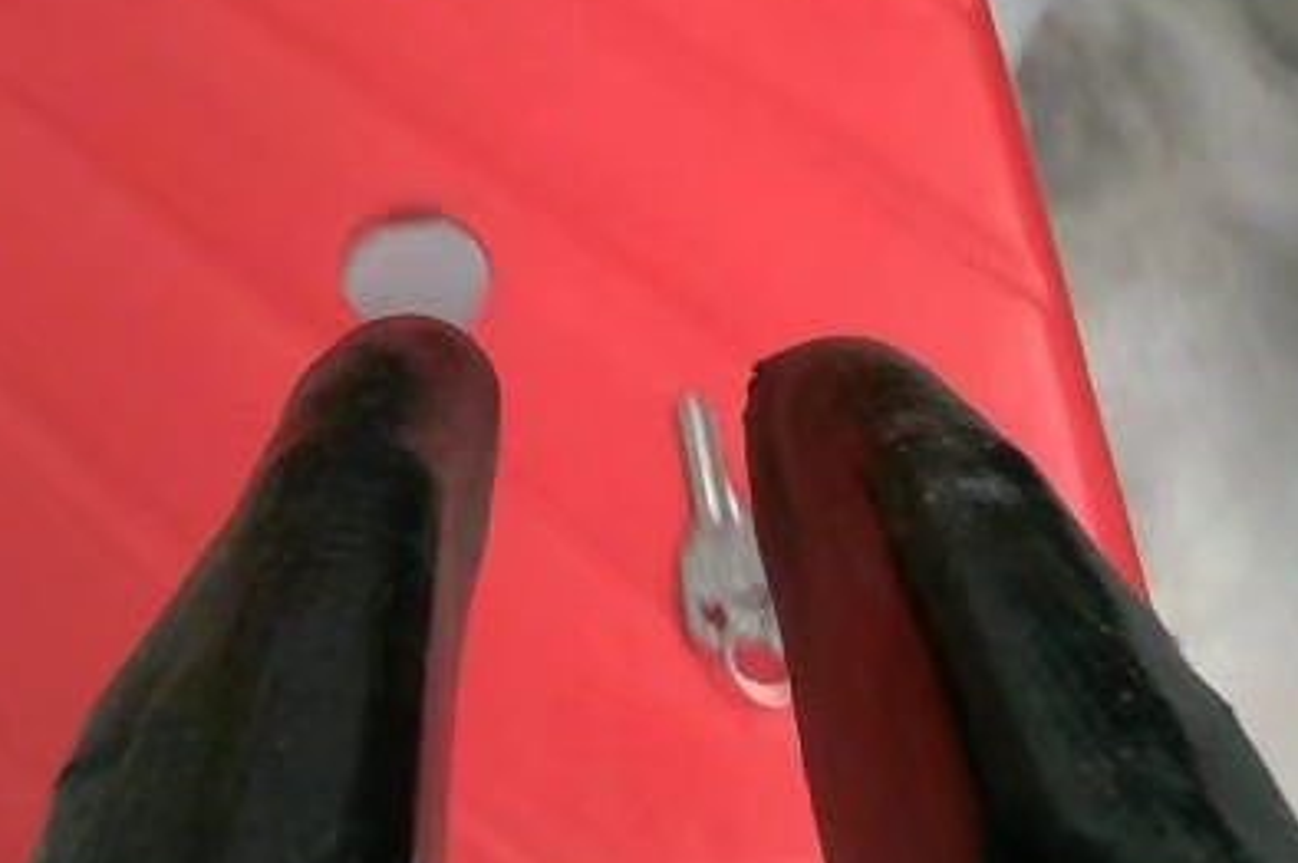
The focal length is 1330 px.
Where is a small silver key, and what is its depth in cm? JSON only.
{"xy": [726, 601], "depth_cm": 25.1}
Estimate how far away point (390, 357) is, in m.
0.086
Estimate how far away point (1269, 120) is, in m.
0.752
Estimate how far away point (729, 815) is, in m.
0.240
